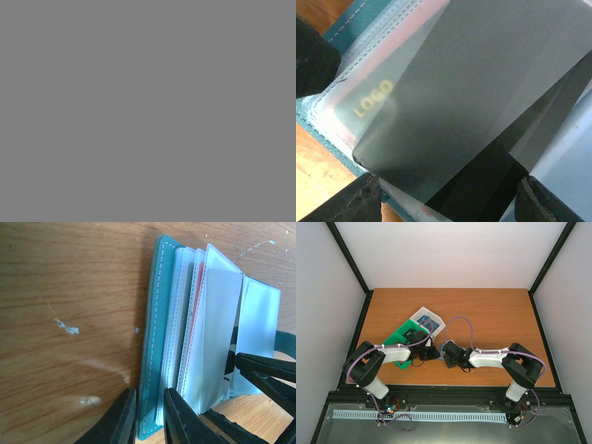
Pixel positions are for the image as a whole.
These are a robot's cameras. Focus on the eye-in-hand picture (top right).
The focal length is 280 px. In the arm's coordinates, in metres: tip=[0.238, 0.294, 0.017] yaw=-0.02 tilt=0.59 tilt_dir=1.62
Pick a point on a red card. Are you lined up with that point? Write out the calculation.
Red card: pixel (373, 97)
Going straight down, the gripper lands at: (451, 186)
Error right in the picture: about -0.025 m
Error up in the picture: about 0.031 m
Picture right, in the arm's axes = (cos(yaw), sin(yaw)) = (cos(-0.02), sin(-0.02)) = (1.000, -0.020)
Picture up, in the arm's axes = (-sin(yaw), cos(yaw)) = (0.020, 1.000)
Move = error right * picture right + error up * picture up = -0.025 * (1.000, -0.020) + 0.031 * (0.020, 1.000) = (-0.024, 0.032) m
New position = tip + move = (0.238, 0.294) + (-0.024, 0.032) = (0.214, 0.326) m
Length of the move = sqrt((-0.024)^2 + 0.032^2) = 0.040 m
Lined up (within 0.02 m)? 0.040 >= 0.02, so no
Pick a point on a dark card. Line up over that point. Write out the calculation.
Dark card: pixel (483, 86)
Going straight down, the gripper lands at: (451, 186)
Error right in the picture: about 0.011 m
Error up in the picture: about 0.034 m
Picture right, in the arm's axes = (cos(yaw), sin(yaw)) = (cos(-0.02), sin(-0.02)) = (1.000, -0.020)
Picture up, in the arm's axes = (-sin(yaw), cos(yaw)) = (0.020, 1.000)
Move = error right * picture right + error up * picture up = 0.011 * (1.000, -0.020) + 0.034 * (0.020, 1.000) = (0.012, 0.034) m
New position = tip + move = (0.238, 0.294) + (0.012, 0.034) = (0.250, 0.328) m
Length of the move = sqrt(0.012^2 + 0.034^2) = 0.036 m
Lined up before moving (within 0.02 m)? 0.036 >= 0.02, so no
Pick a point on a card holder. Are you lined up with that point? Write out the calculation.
Card holder: pixel (355, 15)
Going straight down, the gripper lands at: (451, 186)
Error right in the picture: about -0.034 m
Error up in the picture: about 0.061 m
Picture right, in the arm's axes = (cos(yaw), sin(yaw)) = (cos(-0.02), sin(-0.02)) = (1.000, -0.020)
Picture up, in the arm's axes = (-sin(yaw), cos(yaw)) = (0.020, 1.000)
Move = error right * picture right + error up * picture up = -0.034 * (1.000, -0.020) + 0.061 * (0.020, 1.000) = (-0.033, 0.062) m
New position = tip + move = (0.238, 0.294) + (-0.033, 0.062) = (0.205, 0.356) m
Length of the move = sqrt((-0.033)^2 + 0.062^2) = 0.070 m
Lined up (within 0.02 m)? 0.070 >= 0.02, so no
